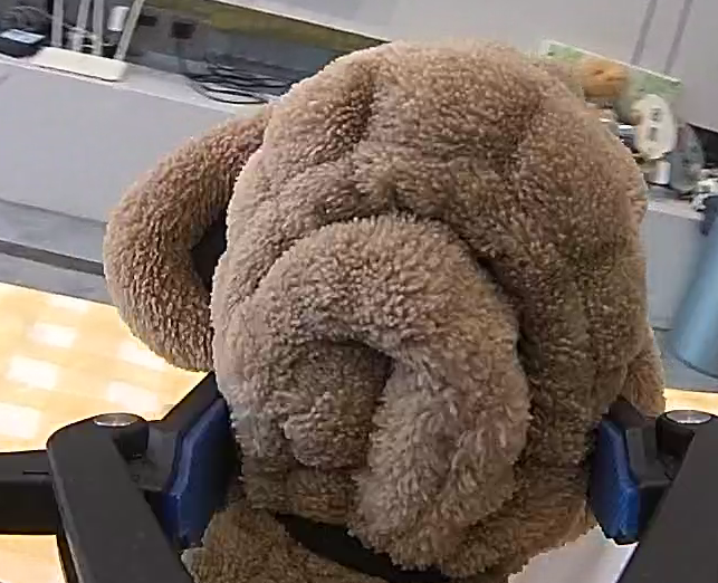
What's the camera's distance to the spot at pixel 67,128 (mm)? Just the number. 1598
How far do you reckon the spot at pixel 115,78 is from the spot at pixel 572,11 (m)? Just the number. 1.047
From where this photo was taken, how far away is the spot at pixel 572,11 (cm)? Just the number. 183.2
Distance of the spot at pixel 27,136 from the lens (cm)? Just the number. 159.5
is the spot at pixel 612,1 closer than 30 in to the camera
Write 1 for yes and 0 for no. 0
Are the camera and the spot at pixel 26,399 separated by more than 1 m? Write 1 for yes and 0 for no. 0
